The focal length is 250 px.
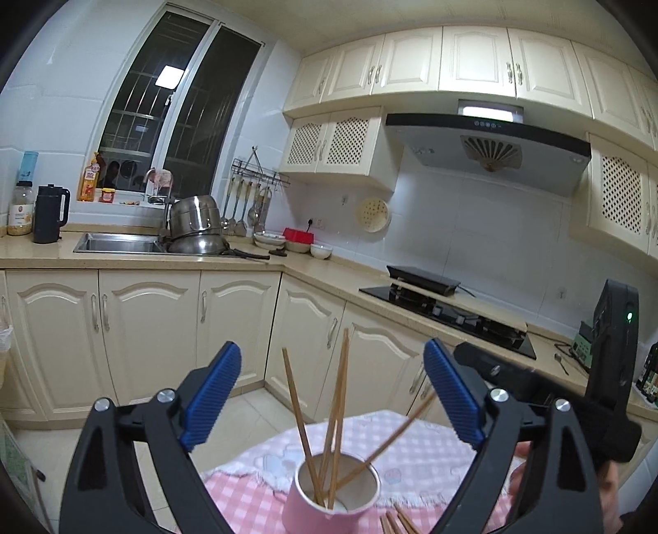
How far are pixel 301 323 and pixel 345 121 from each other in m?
1.172

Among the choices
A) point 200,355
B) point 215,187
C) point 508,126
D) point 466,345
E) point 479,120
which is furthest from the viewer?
point 215,187

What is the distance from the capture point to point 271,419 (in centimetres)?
115.6

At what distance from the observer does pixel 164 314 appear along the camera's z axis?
0.820 m

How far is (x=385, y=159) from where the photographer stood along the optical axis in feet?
4.261

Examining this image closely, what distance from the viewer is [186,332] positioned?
36.10 inches

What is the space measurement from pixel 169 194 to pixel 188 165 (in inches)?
14.26

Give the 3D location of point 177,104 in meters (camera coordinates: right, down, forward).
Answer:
(-0.913, -1.011, 1.035)

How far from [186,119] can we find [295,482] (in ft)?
5.603

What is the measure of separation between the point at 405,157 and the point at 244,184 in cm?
104.6

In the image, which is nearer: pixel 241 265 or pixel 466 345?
pixel 466 345

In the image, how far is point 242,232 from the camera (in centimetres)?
161.3

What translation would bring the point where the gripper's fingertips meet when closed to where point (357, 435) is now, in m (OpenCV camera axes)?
(0.044, 0.233, 0.230)

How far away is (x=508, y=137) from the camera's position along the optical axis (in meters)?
0.661

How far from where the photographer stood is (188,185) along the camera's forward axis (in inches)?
52.24

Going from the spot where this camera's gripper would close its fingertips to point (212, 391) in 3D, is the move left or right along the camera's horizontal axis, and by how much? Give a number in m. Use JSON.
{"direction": "left", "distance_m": 0.044}

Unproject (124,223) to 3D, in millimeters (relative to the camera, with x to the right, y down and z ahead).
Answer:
(-1120, -280, 1008)

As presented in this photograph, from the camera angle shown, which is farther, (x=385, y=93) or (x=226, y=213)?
(x=226, y=213)

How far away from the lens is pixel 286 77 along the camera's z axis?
4.621 ft

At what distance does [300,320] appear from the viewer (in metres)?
1.166

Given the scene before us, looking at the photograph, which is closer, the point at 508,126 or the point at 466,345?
the point at 466,345

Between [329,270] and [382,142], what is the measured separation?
2.530ft

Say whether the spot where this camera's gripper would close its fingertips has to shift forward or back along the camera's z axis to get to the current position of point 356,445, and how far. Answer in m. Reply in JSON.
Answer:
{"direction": "forward", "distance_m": 0.206}

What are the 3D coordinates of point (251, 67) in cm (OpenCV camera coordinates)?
(-55.9, -144.8, 125.6)

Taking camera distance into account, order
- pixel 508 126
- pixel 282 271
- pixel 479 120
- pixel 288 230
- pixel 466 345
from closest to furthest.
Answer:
pixel 466 345
pixel 508 126
pixel 479 120
pixel 282 271
pixel 288 230

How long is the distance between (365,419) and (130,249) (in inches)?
40.86

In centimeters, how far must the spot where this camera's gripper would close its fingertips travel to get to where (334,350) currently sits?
96.0
